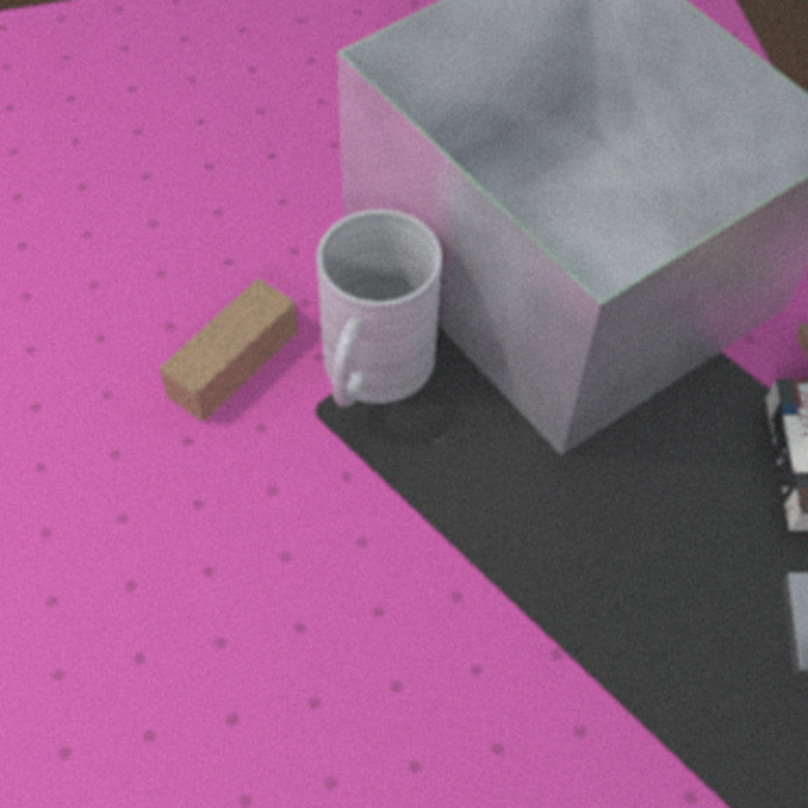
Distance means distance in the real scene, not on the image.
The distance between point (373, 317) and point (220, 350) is 12.6 centimetres.
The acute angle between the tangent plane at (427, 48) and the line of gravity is 0 degrees.
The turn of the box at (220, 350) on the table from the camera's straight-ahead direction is 37 degrees.
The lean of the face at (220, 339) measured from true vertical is 90 degrees.
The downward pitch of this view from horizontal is 56 degrees.
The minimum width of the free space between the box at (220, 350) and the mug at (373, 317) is 2.4 centimetres.
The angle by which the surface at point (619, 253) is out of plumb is 90 degrees.
